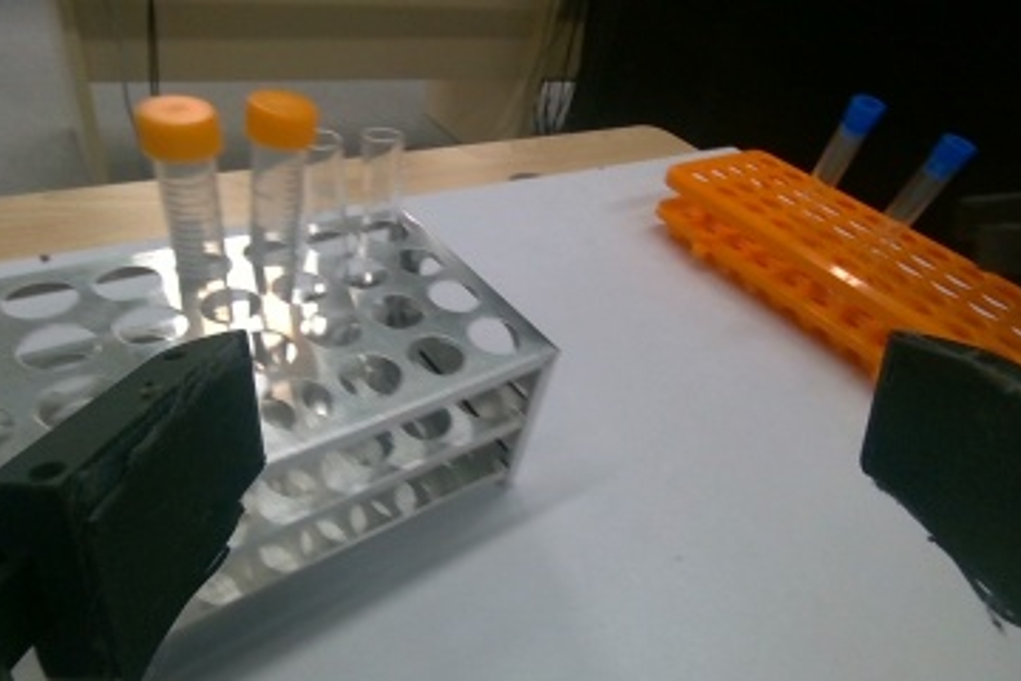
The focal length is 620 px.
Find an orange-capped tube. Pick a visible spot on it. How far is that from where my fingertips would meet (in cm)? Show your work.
Where the fingertips would meet: at (550, 351), depth ≈ 11.2 cm
Orange-capped tube: at (177, 120), depth ≈ 16.5 cm
Forward = object depth - fingertip depth = 16.5 - 11.2 = 5.3 cm
Right of the fingertips ≈ -9.6 cm
Down from the fingertips ≈ -6.1 cm
Straight-line distance = √(forward² + right² + down²) = √(5.3² + (-9.6)² + (-6.1)²) = 12.5 cm
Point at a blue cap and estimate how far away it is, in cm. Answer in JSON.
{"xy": [954, 151], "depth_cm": 32.0}
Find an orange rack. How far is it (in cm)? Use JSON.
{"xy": [832, 262], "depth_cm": 36.2}
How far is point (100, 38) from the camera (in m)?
1.23
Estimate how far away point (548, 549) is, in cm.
23.4
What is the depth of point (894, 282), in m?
0.36
